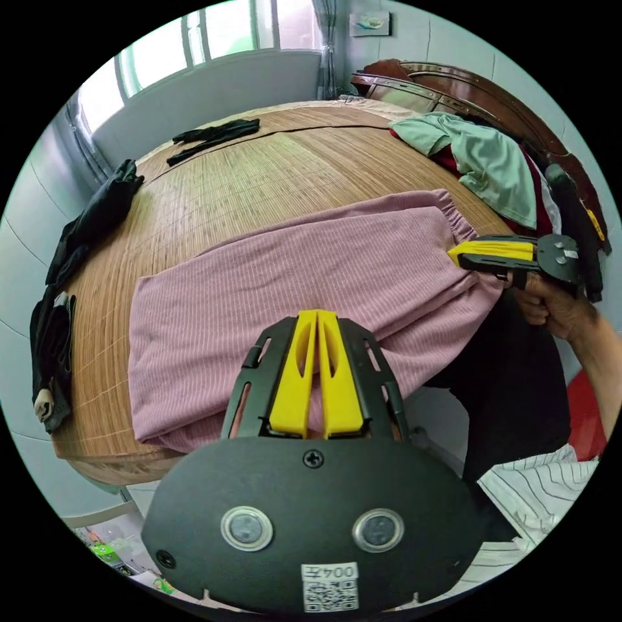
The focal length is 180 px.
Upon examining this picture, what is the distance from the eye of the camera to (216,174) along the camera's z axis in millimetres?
359

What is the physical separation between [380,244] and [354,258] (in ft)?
0.157

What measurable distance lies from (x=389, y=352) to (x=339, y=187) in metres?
0.333

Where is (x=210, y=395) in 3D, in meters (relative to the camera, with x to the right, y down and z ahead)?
(-0.094, 0.072, 0.146)

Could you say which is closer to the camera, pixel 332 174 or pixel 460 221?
pixel 460 221

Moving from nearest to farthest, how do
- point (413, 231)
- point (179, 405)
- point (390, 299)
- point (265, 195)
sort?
point (179, 405)
point (390, 299)
point (413, 231)
point (265, 195)

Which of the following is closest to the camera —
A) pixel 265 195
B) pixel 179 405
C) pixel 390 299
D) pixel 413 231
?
pixel 179 405

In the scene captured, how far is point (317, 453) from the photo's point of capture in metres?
0.048

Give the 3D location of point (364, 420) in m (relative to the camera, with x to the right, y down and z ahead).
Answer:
(0.020, 0.040, 0.063)

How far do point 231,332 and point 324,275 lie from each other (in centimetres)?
12.3

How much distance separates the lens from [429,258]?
218mm

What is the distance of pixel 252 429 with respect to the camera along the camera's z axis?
2.26 inches

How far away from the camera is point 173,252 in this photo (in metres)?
0.262

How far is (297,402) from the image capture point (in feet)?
0.227

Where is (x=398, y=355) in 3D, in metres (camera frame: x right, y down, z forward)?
(0.093, 0.041, 0.182)

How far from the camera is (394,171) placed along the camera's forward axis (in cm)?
36.0

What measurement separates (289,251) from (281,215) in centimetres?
11.5

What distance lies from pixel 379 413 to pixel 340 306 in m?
0.142

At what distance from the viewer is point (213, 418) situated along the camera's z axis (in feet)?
0.510

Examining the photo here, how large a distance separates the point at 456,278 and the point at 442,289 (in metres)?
0.035

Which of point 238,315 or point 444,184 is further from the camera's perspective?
point 444,184

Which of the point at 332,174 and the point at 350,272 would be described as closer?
the point at 350,272

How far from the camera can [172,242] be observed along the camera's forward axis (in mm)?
272
